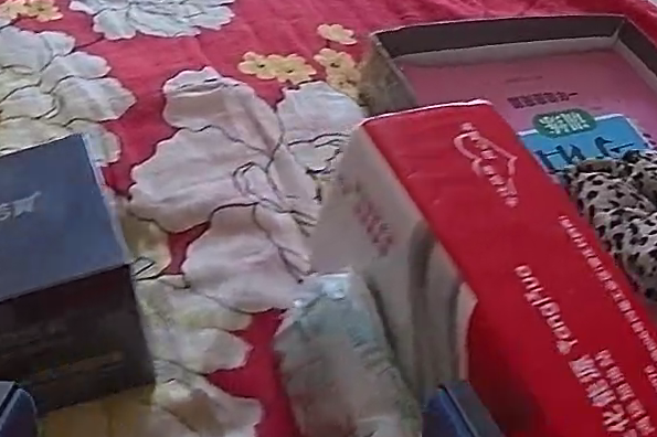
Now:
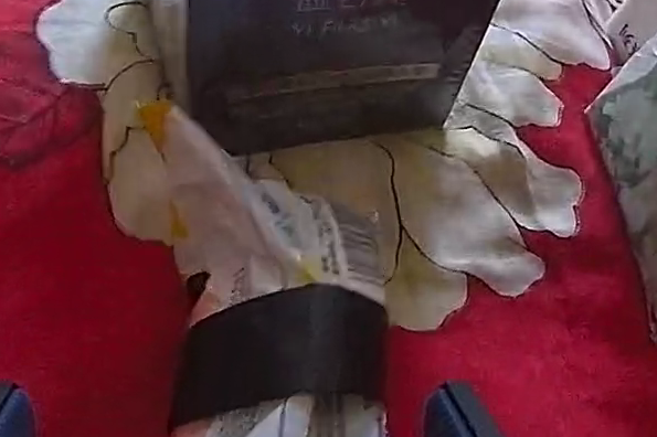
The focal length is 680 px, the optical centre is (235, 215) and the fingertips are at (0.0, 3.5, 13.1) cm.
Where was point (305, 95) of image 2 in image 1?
[47, 382]
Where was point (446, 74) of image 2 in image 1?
[133, 354]
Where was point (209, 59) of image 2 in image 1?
out of view
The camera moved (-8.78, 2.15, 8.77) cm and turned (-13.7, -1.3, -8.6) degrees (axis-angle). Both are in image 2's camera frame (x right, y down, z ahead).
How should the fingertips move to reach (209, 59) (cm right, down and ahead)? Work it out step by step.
In image 1: out of view, so can't triangulate
Estimated depth ≈ 13.8 cm
Right of the camera = (x − centre x) × depth ÷ focal length = (209 − 235) × 13.8 ÷ 680 = -0.5 cm
Down from the camera = (y − centre y) × depth ÷ focal length = (59 − 215) × 13.8 ÷ 680 = -3.2 cm
Offset = (right, down, depth) − fingertips = (-0.5, -3.2, 13.8) − (0.0, 3.5, 13.1) = (-0.5, -6.7, 0.7) cm
Would the fingertips close on that exact spot? no
